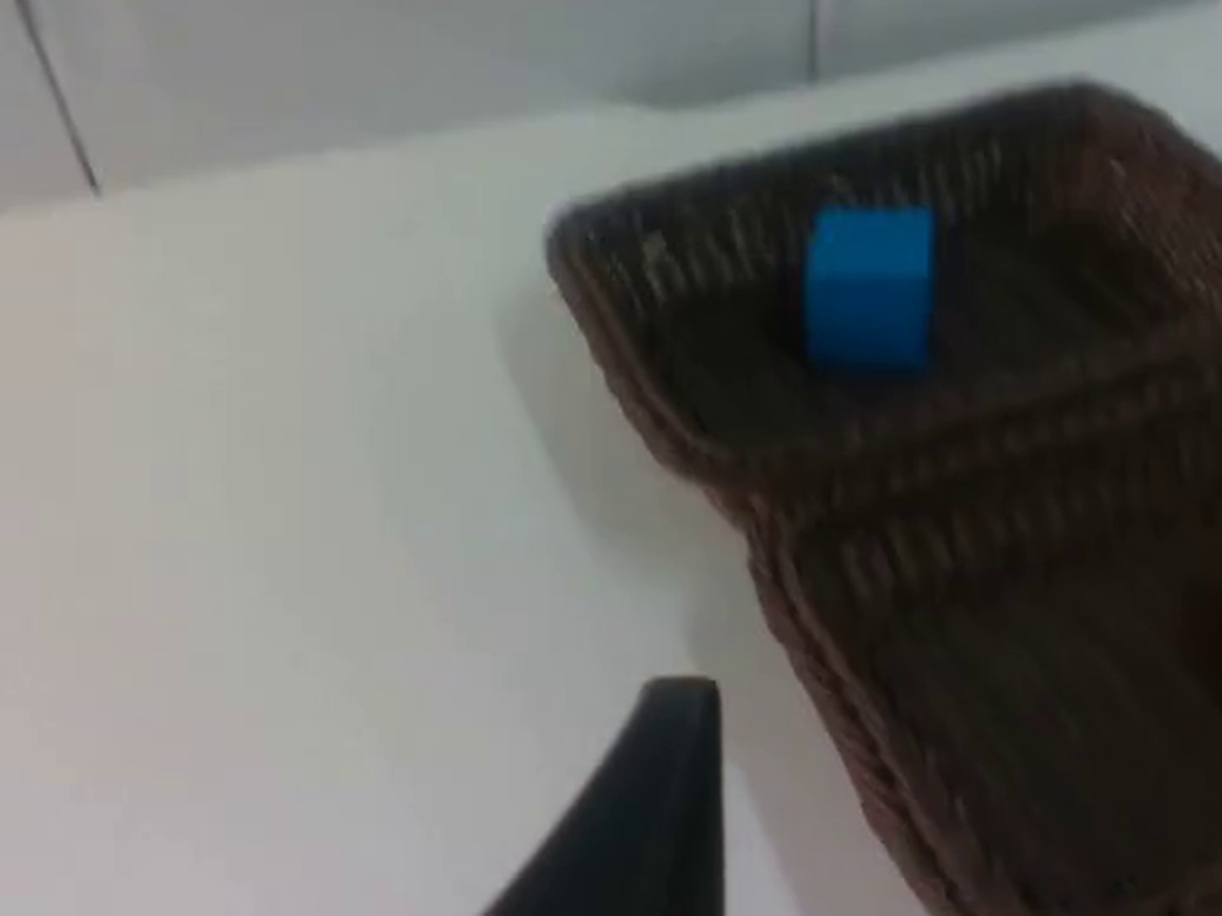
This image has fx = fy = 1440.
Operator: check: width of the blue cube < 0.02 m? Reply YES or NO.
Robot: NO
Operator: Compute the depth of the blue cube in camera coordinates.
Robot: 0.589 m
